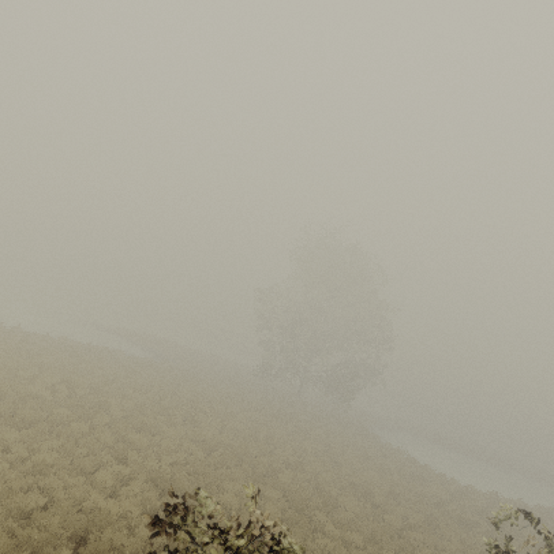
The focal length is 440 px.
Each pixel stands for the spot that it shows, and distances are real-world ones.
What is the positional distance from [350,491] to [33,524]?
14675mm

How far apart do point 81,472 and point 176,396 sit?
13.4 metres

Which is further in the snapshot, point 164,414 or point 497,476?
point 497,476

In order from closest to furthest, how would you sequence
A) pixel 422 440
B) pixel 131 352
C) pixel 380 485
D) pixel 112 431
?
pixel 112 431 < pixel 380 485 < pixel 131 352 < pixel 422 440

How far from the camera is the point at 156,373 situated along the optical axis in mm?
30989

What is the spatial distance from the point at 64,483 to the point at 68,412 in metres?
5.20

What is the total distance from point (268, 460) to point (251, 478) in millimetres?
3110

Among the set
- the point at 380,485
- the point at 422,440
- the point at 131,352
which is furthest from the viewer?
the point at 422,440

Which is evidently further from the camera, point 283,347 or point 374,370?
point 374,370

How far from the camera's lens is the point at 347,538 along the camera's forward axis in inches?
568

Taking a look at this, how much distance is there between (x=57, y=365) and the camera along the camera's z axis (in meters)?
23.3

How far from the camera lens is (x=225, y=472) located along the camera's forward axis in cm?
1657

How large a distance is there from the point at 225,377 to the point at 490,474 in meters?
31.8

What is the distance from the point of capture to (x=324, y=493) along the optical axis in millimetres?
17898

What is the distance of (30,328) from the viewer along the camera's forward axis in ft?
111

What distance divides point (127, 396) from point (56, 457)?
9.44 metres

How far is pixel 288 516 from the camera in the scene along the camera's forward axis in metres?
14.8

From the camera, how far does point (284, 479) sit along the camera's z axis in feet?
58.5

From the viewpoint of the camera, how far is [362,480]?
75.6 feet

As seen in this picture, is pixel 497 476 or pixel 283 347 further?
pixel 497 476
